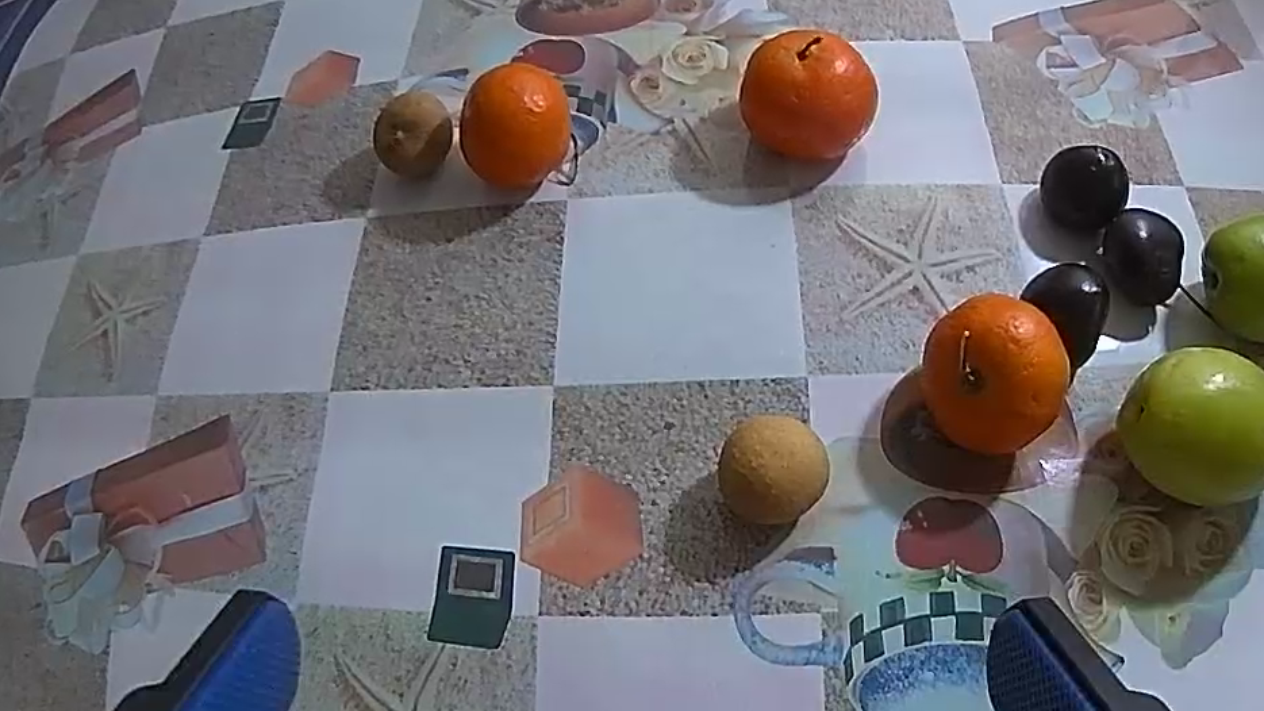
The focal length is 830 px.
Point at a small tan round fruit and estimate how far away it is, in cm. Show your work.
Location: (775, 467)
Edge pixels: (718, 470), (829, 470)
Apparent span = 829 - 718 = 111 px
Physical span ≈ 2.5 cm
Depth = focal length · physical span / apparent span = 830 · 2.5 / 111 = 18.7 cm
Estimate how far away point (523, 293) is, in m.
0.235
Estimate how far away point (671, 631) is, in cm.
18.6
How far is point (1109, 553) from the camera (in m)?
0.179
